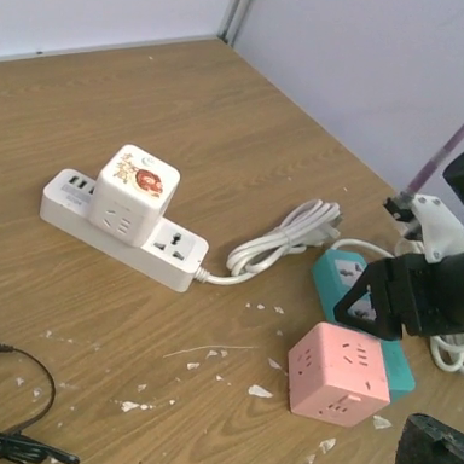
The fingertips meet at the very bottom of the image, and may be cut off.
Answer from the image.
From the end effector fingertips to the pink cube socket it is 0.30 m.
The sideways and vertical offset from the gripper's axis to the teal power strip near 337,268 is 0.17 m to the right and 0.13 m down.
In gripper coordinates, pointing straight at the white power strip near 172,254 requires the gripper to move down.
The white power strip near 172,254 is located 0.34 m from the end effector's fingertips.
